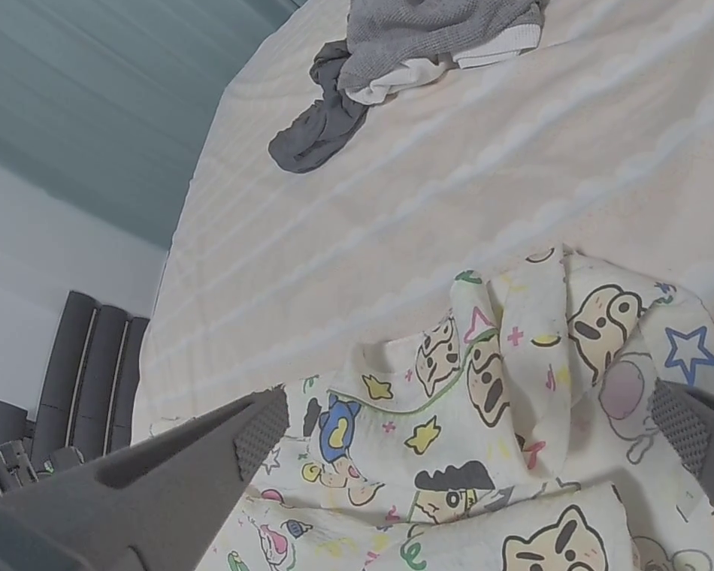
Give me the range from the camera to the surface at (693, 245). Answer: It's roughly 0.141 m from the lens.
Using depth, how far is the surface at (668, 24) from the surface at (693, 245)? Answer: Looks like 0.166 m.
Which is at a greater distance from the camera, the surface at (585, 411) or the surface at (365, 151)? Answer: The surface at (365, 151) is the more distant one.
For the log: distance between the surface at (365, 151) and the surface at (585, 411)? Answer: 0.326 m or so.
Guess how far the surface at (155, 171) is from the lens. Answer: Somewhere near 1.946 m.
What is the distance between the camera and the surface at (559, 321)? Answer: I'd say 0.167 m.
